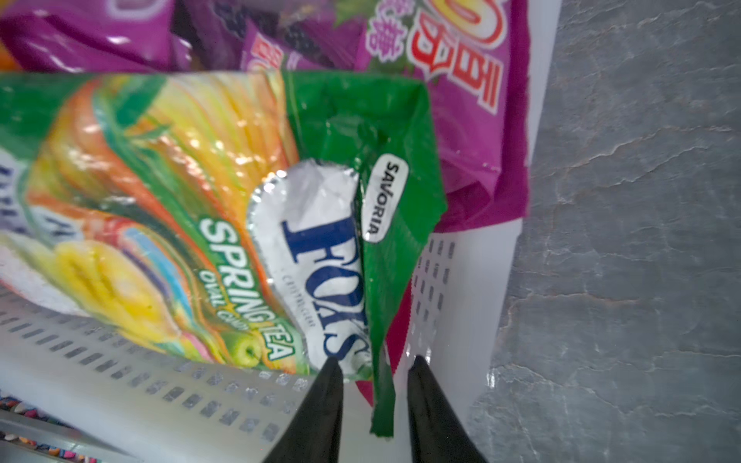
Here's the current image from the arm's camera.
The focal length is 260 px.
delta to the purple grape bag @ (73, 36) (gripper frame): 8.3 centimeters to the left, 10.0 centimeters up, 2.2 centimeters forward.
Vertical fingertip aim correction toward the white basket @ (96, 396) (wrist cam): Down.
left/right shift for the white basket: 13.1 centimeters to the left.
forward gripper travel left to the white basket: 1.3 centimeters.
